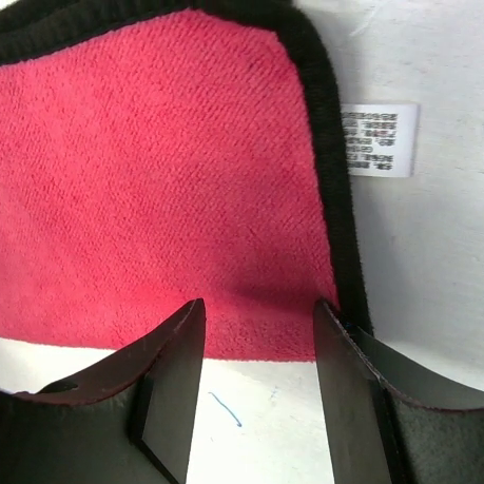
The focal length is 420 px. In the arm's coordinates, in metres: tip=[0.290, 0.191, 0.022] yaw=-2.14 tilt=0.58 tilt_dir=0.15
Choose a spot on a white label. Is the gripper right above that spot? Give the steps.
White label: at (379, 129)
Spot straight below the gripper: (270, 295)
Gap right in the picture ≈ 0.033 m
Gap up in the picture ≈ 0.063 m
Picture right, in the arm's axes = (cos(yaw), sin(yaw)) = (cos(-2.14), sin(-2.14)) = (-0.539, -0.842)
Picture up, in the arm's axes = (-sin(yaw), cos(yaw)) = (0.842, -0.539)
Move = gap right × picture right + gap up × picture up = 0.033 × (-0.539, -0.842) + 0.063 × (0.842, -0.539) = (0.035, -0.062) m
Target = tip + move = (0.290, 0.191) + (0.035, -0.062) = (0.325, 0.129) m
Length of the move = √(0.035² + (-0.062)²) = 0.071 m
Lined up (within 0.02 m)? 0.071 ≥ 0.02, so no
